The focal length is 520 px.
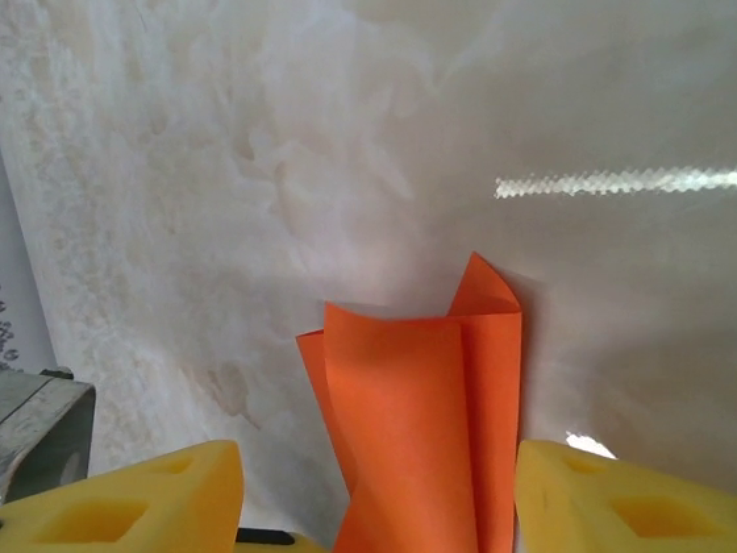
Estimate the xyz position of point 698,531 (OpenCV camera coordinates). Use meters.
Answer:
(0.042, 0.032, 0.065)

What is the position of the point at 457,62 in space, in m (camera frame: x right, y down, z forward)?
(0.017, -0.041, 0.099)

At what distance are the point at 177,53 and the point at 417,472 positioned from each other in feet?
0.55

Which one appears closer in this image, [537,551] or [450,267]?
[537,551]

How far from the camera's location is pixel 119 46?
231 millimetres

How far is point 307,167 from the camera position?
5.68 inches

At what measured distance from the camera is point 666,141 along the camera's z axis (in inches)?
2.97

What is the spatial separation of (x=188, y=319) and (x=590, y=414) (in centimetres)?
19.5

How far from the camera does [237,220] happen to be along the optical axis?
0.18 metres

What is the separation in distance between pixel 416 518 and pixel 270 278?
0.296 feet

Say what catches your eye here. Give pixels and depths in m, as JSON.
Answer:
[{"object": "paper plane", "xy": [416, 435], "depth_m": 0.112}]

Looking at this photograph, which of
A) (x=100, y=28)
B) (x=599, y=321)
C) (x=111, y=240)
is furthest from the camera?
(x=111, y=240)

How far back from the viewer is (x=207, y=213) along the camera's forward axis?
200 mm

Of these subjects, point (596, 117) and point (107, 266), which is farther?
point (107, 266)

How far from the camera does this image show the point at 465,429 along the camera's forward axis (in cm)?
11.2

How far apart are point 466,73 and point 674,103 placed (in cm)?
3.8

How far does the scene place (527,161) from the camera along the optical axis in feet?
0.31

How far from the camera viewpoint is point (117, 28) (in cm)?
22.6
